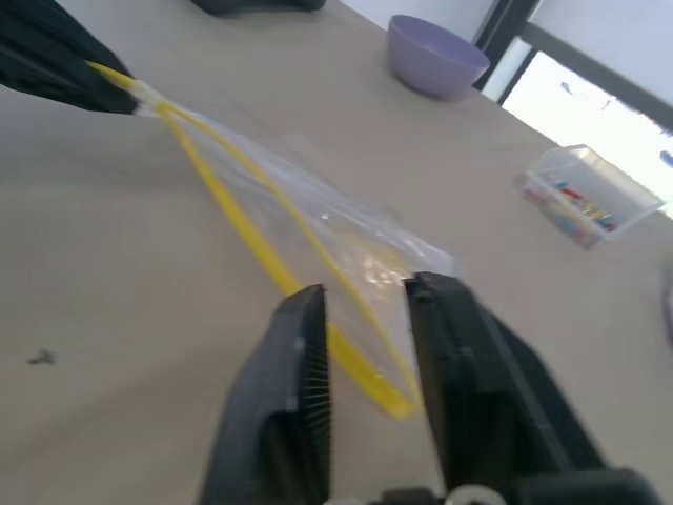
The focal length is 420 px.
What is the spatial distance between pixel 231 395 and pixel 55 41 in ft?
0.556

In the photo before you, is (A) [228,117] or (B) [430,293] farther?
(A) [228,117]

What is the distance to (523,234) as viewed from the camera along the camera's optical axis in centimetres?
37.3

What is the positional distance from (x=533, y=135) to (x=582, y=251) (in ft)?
0.843

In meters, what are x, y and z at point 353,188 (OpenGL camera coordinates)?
(0.017, 0.047, -0.312)

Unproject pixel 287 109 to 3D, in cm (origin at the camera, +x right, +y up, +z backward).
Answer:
(-3.7, 12.2, -35.4)

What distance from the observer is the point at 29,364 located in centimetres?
15.1

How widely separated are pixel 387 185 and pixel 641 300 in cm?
26.6

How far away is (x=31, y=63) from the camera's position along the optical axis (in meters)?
0.160

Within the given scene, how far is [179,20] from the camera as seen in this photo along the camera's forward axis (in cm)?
38.8

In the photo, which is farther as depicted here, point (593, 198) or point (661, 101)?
point (661, 101)

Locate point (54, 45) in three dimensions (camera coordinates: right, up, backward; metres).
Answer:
(-0.109, 0.081, -0.162)

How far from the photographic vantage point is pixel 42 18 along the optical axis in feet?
0.518

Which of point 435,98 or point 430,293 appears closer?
point 430,293

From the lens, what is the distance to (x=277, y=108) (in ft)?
1.146

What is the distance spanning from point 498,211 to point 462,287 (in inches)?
13.09

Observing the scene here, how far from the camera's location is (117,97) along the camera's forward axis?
18.2 cm

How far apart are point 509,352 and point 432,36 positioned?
0.542 meters

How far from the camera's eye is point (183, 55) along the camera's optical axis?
13.70 inches

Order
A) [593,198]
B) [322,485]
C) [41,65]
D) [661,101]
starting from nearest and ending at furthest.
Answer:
[322,485] → [41,65] → [593,198] → [661,101]

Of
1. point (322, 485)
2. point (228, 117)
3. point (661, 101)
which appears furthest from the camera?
point (661, 101)

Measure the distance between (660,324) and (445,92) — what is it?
1.027 feet

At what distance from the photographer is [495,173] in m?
0.439
